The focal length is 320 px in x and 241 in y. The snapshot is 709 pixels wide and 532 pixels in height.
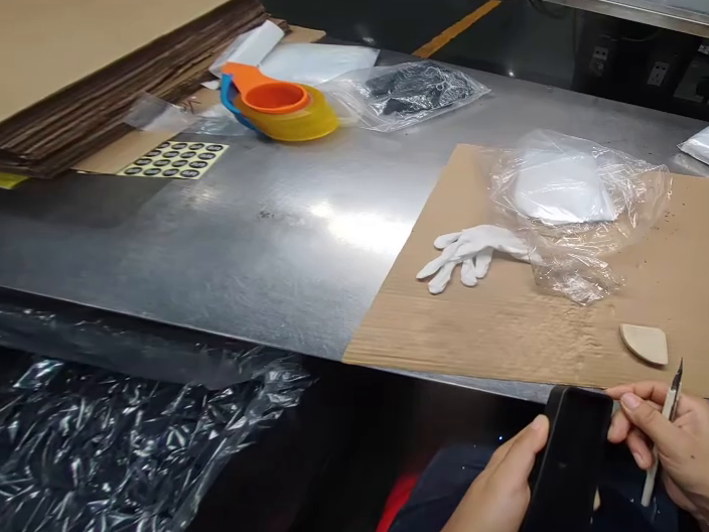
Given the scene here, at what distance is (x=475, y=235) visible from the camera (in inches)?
15.75

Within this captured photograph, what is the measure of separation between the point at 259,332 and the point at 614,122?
65.3cm

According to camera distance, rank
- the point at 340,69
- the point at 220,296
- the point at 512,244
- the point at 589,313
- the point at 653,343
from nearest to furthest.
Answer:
the point at 653,343
the point at 589,313
the point at 512,244
the point at 220,296
the point at 340,69

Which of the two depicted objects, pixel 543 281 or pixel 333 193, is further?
pixel 333 193

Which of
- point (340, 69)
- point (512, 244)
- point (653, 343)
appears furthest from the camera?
point (340, 69)

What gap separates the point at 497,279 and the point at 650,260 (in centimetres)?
20.7

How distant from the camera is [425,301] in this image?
0.408 meters

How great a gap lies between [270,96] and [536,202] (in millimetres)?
422

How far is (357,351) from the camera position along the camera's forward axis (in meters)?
0.412

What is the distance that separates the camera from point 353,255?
0.479 m

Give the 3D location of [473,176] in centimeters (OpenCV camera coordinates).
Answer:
(14.2, -17.4, 46.9)

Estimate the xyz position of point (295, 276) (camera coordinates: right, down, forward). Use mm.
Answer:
(-60, 15, 491)

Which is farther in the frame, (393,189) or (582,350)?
(393,189)

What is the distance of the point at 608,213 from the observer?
35.2 centimetres

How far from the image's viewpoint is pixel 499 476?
0.197m

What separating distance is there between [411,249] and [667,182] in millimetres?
344

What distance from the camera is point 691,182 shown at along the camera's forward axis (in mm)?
323

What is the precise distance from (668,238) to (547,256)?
18.6cm

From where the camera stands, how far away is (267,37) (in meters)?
0.673

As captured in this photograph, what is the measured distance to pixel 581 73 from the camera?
649 mm

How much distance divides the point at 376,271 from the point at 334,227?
10.5 cm

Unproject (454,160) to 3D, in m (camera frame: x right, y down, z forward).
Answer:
(0.122, -0.214, 0.503)

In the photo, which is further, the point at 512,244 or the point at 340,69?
the point at 340,69
